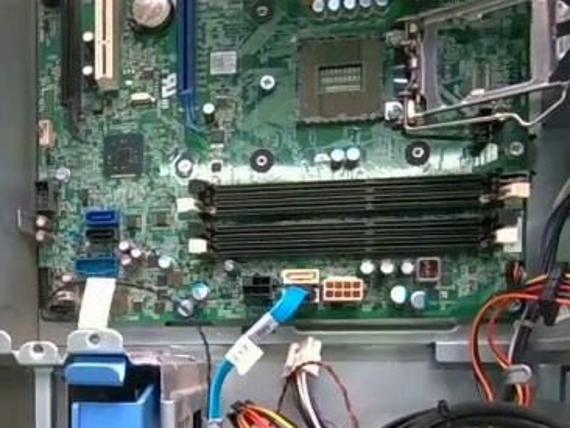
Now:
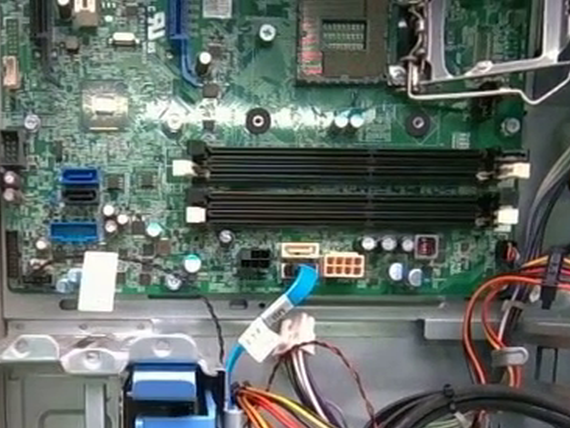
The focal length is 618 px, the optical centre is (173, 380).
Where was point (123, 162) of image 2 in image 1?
[140, 204]
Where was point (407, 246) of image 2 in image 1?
[406, 269]
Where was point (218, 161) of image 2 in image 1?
[223, 198]
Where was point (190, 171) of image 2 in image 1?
[193, 208]
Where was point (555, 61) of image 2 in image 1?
[545, 83]
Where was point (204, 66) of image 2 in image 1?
[209, 115]
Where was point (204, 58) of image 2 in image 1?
[208, 108]
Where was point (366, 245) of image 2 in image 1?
[365, 269]
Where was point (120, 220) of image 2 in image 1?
[134, 253]
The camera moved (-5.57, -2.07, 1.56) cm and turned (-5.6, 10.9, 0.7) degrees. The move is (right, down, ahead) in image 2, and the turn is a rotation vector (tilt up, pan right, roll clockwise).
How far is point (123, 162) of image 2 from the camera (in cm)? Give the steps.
In image 1: (140, 204)
Lens distortion: small
Corrected for the turn = (140, 204) rotated by (5.6, -10.9, -0.7) degrees = (13, 131)
Disparity in x = 13 − 123 = -110 px
Pixels from centre = 13 − 173 = -160 px
Depth = (focal length × move right − pixels from centre × move ahead) ÷ disparity = (618 × (-5.57) − (-160) × 1.56) ÷ (-110) = (-3442.26 − (-249.6)) ÷ (-110) = -3192.66 ÷ (-110) = 29.0 cm
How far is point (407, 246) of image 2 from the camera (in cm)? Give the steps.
In image 1: (406, 269)
Lens distortion: small
Corrected for the turn = (406, 269) rotated by (5.6, -10.9, -0.7) degrees = (281, 211)
Disparity in x = 281 − 407 = -126 px
Pixels from centre = 281 − 173 = 108 px
Depth = (focal length × move right − pixels from centre × move ahead) ÷ disparity = (618 × (-5.57) − 108 × 1.56) ÷ (-126) = (-3442.26 − 168.48) ÷ (-126) = -3610.74 ÷ (-126) = 28.7 cm
